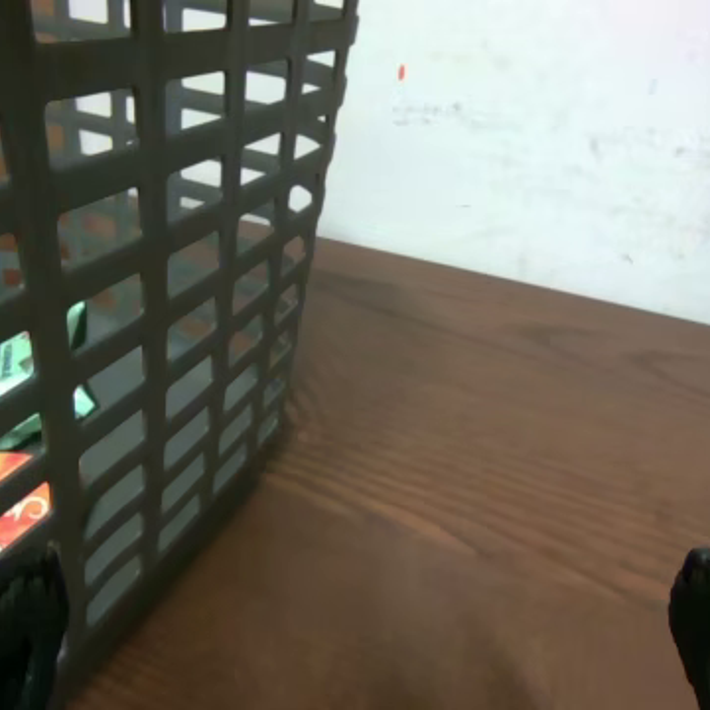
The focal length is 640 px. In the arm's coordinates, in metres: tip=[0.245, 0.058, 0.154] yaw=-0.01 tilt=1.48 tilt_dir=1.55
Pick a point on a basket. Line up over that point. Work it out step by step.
Basket: at (30, 168)
Spot straight below the gripper: below the image
Error right in the image ≈ -0.068 m
Error up in the image ≈ 0.055 m
Image right, in the arm's axes = (cos(yaw), sin(yaw)) = (cos(-0.01), sin(-0.01)) = (1.000, -0.010)
Image up, in the arm's axes = (-sin(yaw), cos(yaw)) = (0.010, 1.000)
Move = error right * image right + error up * image up = -0.068 * (1.000, -0.010) + 0.055 * (0.010, 1.000) = (-0.067, 0.056) m
Target = tip + move = (0.245, 0.058) + (-0.067, 0.056) = (0.178, 0.114) m
Distance to move = sqrt((-0.067)^2 + 0.056^2) = 0.087 m
Lined up before moving (within 0.02 m)? 0.087 >= 0.02, so no
